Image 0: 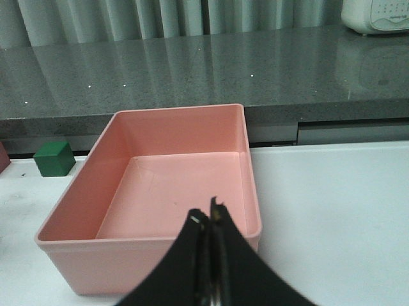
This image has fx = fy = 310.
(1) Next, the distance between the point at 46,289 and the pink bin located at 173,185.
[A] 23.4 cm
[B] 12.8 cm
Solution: A
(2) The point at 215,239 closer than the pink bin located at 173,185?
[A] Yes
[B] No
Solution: A
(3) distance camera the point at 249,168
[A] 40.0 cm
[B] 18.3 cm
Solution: A
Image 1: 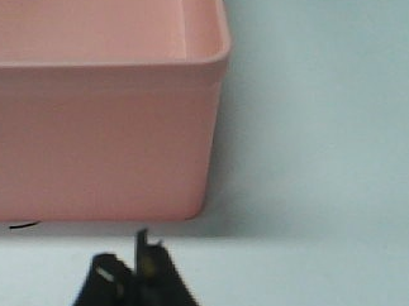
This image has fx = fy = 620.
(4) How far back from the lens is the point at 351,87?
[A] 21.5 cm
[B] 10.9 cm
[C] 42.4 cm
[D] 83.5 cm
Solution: C
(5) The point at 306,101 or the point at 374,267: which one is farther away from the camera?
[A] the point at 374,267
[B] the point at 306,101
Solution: B
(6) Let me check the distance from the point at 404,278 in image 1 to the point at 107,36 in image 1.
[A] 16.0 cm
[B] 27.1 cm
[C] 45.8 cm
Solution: B
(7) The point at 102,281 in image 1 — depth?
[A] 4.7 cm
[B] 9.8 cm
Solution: B
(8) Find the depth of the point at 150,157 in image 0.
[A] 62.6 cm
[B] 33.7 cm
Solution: A
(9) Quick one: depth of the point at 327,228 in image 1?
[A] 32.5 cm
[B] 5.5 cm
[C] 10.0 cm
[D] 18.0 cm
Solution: A
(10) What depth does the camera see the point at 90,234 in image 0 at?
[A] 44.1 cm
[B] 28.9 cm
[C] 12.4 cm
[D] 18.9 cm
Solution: A
